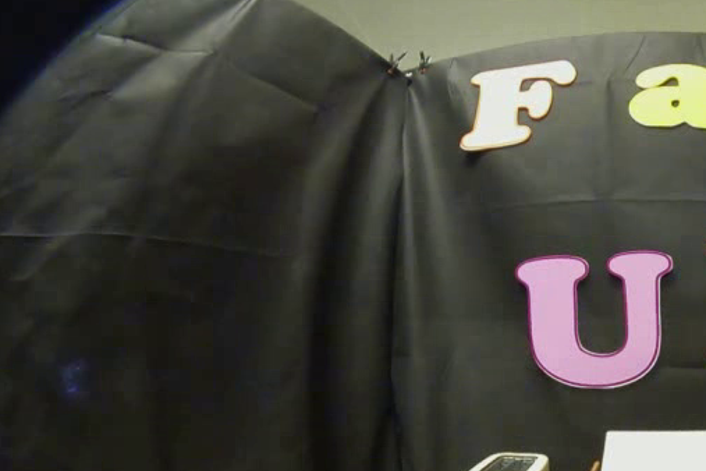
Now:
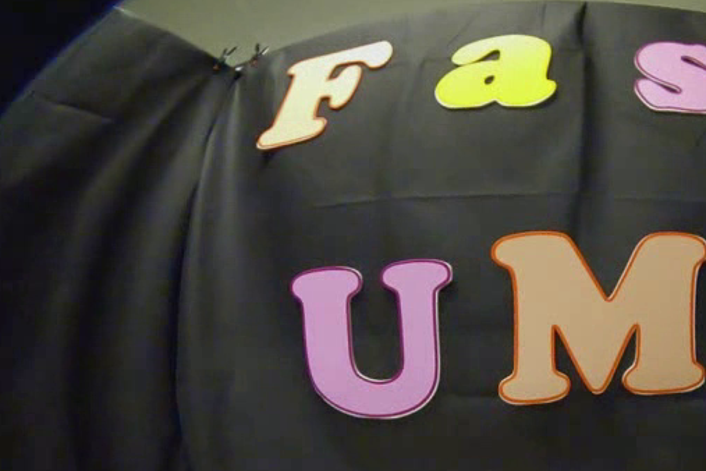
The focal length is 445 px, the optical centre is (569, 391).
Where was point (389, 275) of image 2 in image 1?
[615, 263]
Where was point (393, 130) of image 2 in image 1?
[596, 141]
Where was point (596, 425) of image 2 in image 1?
out of view
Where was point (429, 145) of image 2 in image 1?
[634, 156]
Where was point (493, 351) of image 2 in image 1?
[704, 329]
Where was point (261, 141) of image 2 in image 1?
[464, 143]
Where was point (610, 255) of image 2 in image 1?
out of view
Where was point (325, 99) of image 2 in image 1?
[522, 109]
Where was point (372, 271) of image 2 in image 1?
[597, 260]
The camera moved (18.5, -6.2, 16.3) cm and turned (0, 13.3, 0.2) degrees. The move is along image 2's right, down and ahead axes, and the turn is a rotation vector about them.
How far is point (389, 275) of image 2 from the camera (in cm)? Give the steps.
Match in image 1: (615, 263)
Lens distortion: too large to triangulate
Depth ~ 62.7 cm
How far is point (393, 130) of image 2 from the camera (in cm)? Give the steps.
Match in image 1: (596, 141)
Lens distortion: too large to triangulate
Depth ~ 60.0 cm
